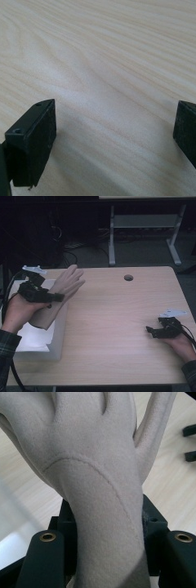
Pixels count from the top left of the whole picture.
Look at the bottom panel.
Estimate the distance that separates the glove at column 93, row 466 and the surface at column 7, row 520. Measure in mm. Around 257 mm
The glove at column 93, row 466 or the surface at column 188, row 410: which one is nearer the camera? The glove at column 93, row 466
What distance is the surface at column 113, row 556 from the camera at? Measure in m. Around 0.071 m
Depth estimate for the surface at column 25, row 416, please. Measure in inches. Around 3.4 in
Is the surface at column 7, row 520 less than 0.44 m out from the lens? Yes
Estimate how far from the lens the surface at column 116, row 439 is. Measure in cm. Around 8.5 cm
